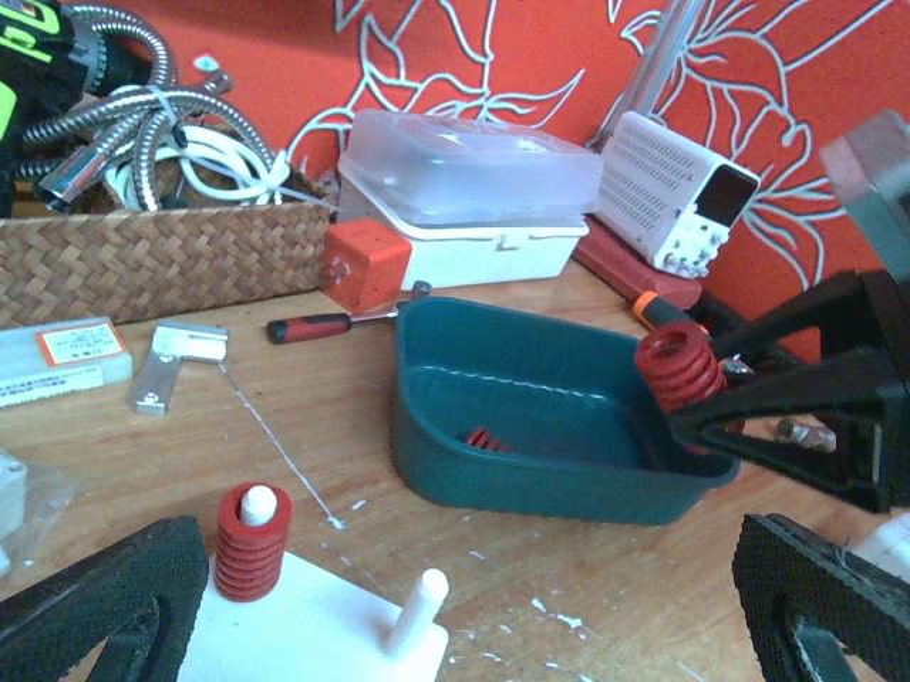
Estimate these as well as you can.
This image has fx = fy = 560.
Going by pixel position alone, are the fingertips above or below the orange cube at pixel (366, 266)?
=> below
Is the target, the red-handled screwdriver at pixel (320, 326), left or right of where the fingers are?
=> left
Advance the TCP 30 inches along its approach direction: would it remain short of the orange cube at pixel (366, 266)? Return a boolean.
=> false
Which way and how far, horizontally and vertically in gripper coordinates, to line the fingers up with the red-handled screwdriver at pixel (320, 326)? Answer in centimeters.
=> left: 11.7 centimeters; down: 10.1 centimeters
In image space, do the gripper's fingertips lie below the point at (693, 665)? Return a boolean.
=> false
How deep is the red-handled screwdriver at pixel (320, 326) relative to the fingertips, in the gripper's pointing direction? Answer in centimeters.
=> 32.7 centimeters
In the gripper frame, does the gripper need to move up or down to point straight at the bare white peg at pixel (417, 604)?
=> down
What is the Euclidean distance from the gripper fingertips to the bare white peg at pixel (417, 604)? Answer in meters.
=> 0.150 meters
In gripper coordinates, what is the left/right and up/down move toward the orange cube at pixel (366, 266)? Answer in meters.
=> left: 0.087 meters; down: 0.066 meters
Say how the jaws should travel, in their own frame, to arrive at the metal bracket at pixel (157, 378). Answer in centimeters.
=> left: 19.8 centimeters; down: 9.7 centimeters; forward: 23.2 centimeters
